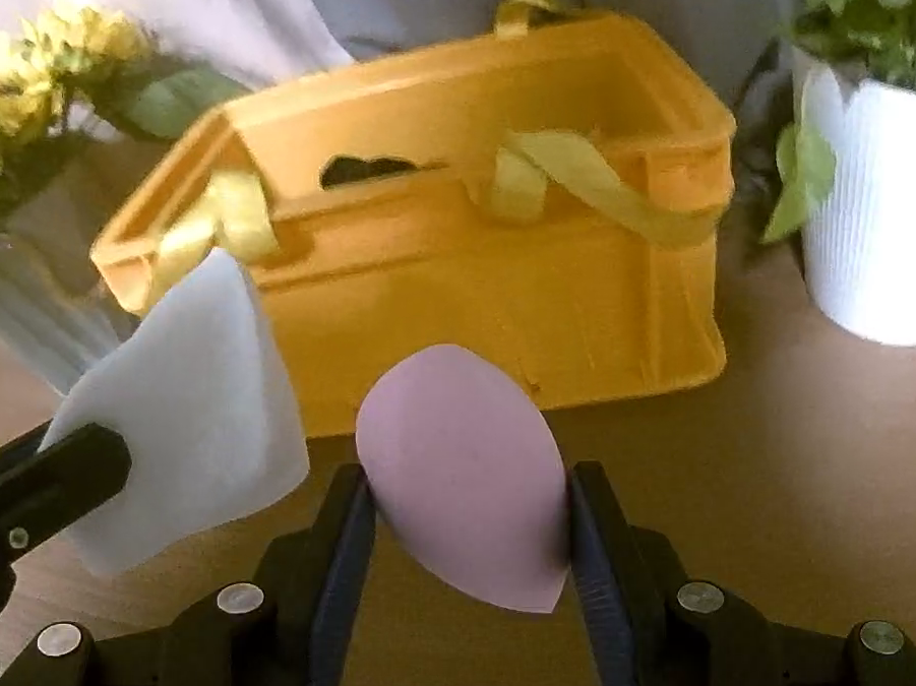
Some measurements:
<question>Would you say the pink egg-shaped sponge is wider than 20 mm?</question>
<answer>yes</answer>
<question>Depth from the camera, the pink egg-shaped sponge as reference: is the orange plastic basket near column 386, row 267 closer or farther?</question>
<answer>farther</answer>
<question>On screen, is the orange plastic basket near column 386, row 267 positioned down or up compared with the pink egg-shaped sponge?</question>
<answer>up</answer>
